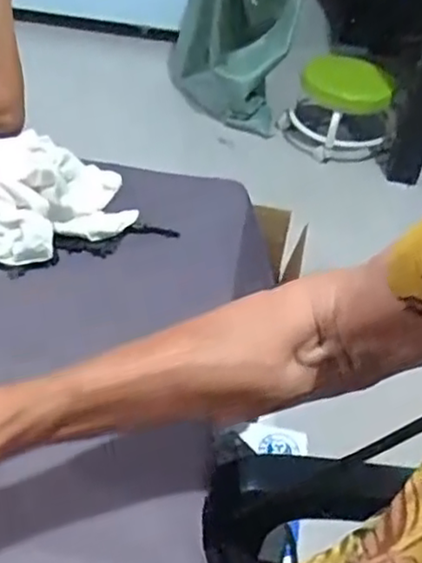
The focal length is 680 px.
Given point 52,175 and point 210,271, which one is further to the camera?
point 210,271

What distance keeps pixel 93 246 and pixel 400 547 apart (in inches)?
15.99

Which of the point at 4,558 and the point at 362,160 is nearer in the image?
the point at 4,558

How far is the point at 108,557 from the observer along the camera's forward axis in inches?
16.11

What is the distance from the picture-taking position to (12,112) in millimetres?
728

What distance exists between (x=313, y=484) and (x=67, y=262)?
28.1cm

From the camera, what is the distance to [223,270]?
66.7 centimetres

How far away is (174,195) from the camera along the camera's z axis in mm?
686

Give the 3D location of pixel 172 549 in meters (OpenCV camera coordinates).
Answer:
(-0.023, 0.159, 0.418)

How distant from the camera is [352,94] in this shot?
6.022 ft

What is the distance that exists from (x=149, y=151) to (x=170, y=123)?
0.099 metres

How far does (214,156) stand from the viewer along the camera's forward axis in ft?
6.108

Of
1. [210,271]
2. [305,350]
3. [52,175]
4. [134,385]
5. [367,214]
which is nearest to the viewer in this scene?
[134,385]

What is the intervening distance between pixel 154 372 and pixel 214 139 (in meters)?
1.589

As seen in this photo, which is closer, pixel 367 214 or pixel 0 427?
pixel 0 427

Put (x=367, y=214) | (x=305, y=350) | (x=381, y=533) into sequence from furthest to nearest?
(x=367, y=214), (x=305, y=350), (x=381, y=533)

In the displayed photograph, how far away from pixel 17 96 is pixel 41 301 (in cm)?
26.9

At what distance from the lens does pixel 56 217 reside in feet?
2.017

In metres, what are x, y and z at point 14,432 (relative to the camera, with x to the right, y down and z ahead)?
(-0.088, 0.067, 0.308)

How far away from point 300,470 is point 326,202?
4.513ft

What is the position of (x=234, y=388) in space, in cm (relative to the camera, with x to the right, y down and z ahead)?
(1.3, 5.9, 38.0)

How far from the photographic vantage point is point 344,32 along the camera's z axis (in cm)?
234.8

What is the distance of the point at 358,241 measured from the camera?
1800mm
